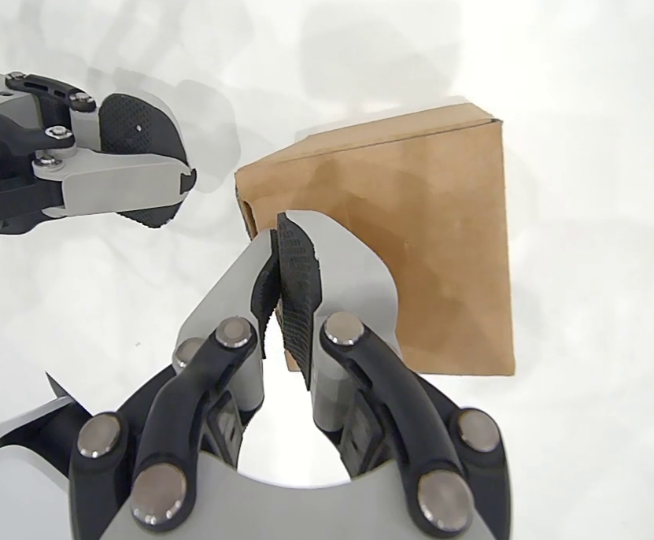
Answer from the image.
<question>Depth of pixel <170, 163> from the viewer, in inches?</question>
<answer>6.0 inches.</answer>
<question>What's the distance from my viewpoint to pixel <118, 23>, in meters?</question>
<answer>0.189 meters.</answer>
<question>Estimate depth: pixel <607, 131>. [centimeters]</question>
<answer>15.6 centimeters.</answer>
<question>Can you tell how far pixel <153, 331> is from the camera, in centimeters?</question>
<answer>29.0 centimeters.</answer>
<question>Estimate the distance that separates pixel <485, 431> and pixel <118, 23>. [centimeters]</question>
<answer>25.1 centimeters.</answer>
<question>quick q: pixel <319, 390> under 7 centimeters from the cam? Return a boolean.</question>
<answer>False</answer>
